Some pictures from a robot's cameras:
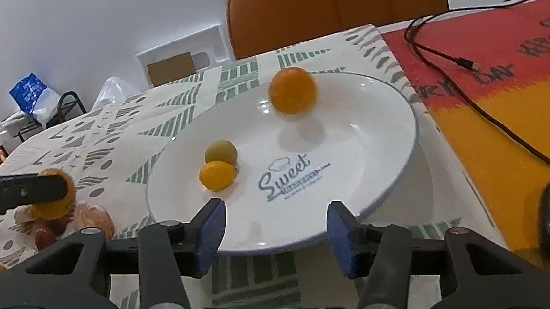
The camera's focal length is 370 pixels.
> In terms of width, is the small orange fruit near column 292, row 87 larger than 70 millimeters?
no
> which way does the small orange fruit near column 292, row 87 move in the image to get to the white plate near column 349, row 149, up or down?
down
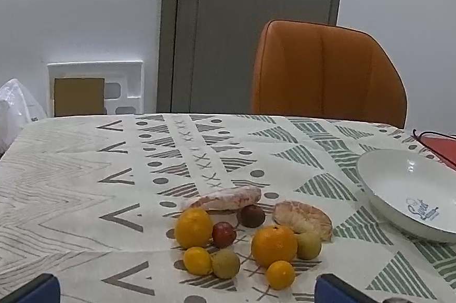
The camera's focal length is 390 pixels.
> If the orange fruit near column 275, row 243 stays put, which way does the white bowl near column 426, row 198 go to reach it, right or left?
left
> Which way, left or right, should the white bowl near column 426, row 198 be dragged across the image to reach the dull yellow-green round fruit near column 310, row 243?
left
